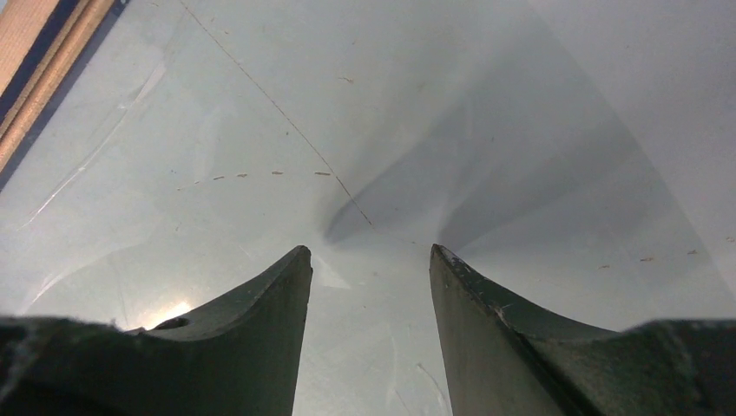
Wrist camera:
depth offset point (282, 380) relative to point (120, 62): -2 inches
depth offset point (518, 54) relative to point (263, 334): 2 inches
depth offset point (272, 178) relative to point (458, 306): 2 inches
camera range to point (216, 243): 7 inches
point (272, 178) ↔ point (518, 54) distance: 4 inches
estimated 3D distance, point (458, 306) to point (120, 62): 6 inches
